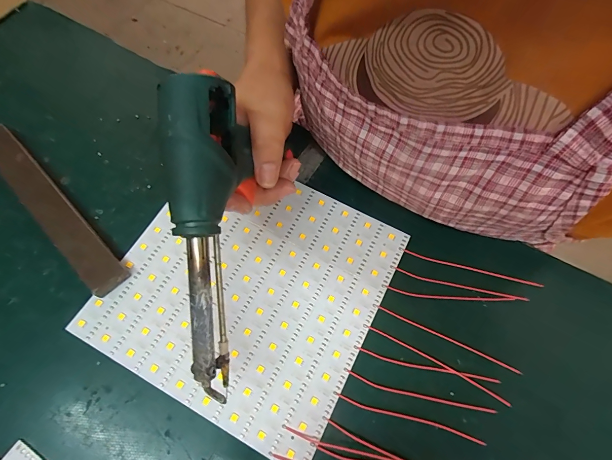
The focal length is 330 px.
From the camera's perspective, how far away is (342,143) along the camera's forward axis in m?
0.264

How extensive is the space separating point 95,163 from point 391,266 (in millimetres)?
300

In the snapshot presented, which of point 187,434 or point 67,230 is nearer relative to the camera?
point 187,434

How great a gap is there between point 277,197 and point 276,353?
0.124 meters

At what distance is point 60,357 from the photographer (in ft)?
0.782

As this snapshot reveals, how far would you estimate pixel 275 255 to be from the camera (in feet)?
0.962

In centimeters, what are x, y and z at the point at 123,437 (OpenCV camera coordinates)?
(-13.1, 14.9, 22.2)

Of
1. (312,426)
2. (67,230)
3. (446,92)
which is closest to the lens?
(446,92)

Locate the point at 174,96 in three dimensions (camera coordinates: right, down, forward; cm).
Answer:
(-6.9, -6.9, 17.1)

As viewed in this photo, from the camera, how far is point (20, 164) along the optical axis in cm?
29.4

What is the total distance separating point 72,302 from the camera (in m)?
0.259

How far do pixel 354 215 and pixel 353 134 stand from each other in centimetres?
9.0

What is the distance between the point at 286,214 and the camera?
1.014 ft

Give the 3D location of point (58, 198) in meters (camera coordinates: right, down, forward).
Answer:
(-0.224, -0.028, 0.286)

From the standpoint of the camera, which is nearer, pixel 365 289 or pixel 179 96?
pixel 179 96

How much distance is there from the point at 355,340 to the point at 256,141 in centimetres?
17.4

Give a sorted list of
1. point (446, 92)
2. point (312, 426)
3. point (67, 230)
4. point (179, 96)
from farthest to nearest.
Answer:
point (67, 230), point (312, 426), point (446, 92), point (179, 96)

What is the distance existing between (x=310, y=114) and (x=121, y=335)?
9.35 inches

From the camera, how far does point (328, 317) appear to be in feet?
0.902

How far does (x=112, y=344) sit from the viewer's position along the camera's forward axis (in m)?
0.247

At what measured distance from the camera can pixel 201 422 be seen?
23.2 centimetres

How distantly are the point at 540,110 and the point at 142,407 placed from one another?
0.320 meters

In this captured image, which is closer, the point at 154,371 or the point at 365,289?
the point at 154,371
